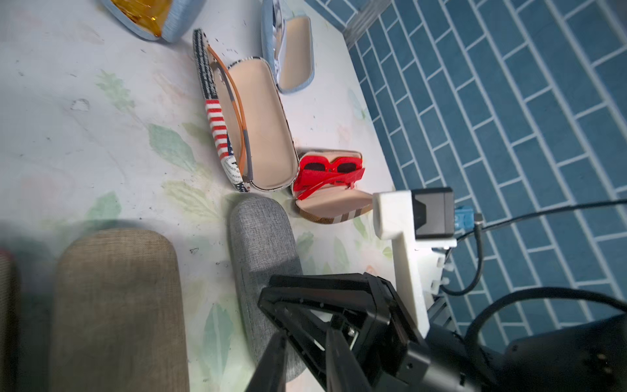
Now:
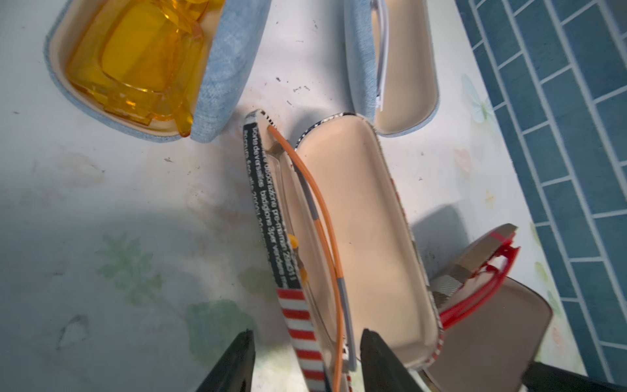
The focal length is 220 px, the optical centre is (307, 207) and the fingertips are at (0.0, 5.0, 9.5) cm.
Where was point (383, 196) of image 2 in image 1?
[274, 105]
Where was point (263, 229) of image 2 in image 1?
[202, 81]
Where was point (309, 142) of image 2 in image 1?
[234, 72]
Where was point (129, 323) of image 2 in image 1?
[113, 115]
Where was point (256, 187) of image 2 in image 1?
[199, 66]
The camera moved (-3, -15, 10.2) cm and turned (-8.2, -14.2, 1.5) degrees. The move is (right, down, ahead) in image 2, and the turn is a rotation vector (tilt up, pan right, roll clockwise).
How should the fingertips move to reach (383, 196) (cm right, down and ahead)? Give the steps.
Same point in image 1: (274, 105)
Lens distortion: small, but non-square pixels can throw off triangulation
Depth by eye ≈ 13.9 cm
Right of the camera = (x - centre x) * depth / focal length = (383 - 307) * 13.9 / 220 = 4.8 cm
Down from the camera = (y - centre y) * depth / focal length = (196 - 207) * 13.9 / 220 = -0.7 cm
Offset = (right, down, depth) - fingertips = (4.8, -0.7, 13.9) - (0.0, 5.0, 9.5) = (4.8, -5.7, 4.4) cm
Would closing now pinch that exact spot? no
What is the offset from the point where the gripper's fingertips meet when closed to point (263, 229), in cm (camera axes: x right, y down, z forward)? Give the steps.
Same point in image 1: (202, 81)
Lens distortion: small, but non-square pixels can throw off triangulation
Depth by eye ≈ 10.4 cm
Right of the camera = (x - centre x) * depth / focal length = (263 - 307) * 10.4 / 220 = -2.1 cm
Down from the camera = (y - centre y) * depth / focal length = (229 - 207) * 10.4 / 220 = 1.0 cm
Offset = (right, down, depth) - fingertips = (-2.1, 1.0, 10.4) - (0.0, 5.0, 9.5) = (-2.1, -4.0, 0.9) cm
Would closing now pinch that exact spot? no
